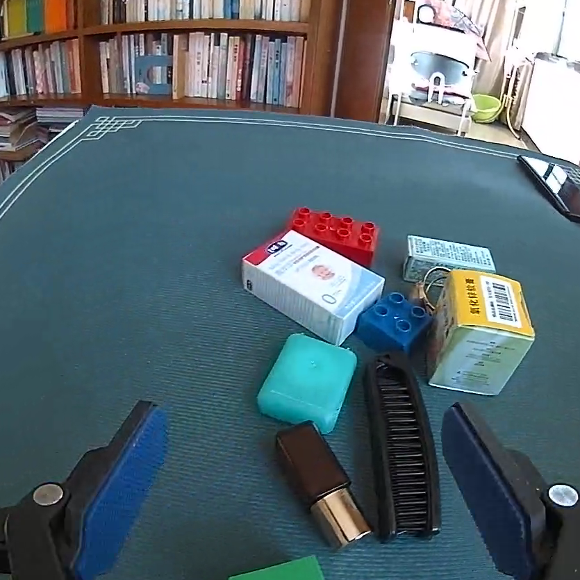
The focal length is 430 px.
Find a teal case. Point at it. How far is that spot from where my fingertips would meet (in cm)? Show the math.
Where the fingertips would meet: at (301, 406), depth ≈ 13.1 cm
Teal case: at (306, 383), depth ≈ 20.3 cm
Ahead = object depth − fingertip depth = 20.3 − 13.1 = 7.2 cm
Right of the fingertips ≈ 0.3 cm
Down from the fingertips ≈ 0.8 cm
Straight-line distance = √(ahead² + right² + down²) = √(7.2² + 0.3² + 0.8²) = 7.3 cm
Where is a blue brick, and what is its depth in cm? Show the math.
Location: (395, 321)
Opposite edges: (370, 307), (415, 342)
Apparent size = √((415 − 370)² + (342 − 307)²) = 57 px
Physical size ≈ 3.2 cm
Depth = focal length × physical size / apparent size = 430 × 3.2 / 57 = 24.1 cm
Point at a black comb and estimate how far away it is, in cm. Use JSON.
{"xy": [406, 474], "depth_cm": 17.3}
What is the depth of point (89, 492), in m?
0.069
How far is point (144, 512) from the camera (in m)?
0.159
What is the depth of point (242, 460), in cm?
18.5
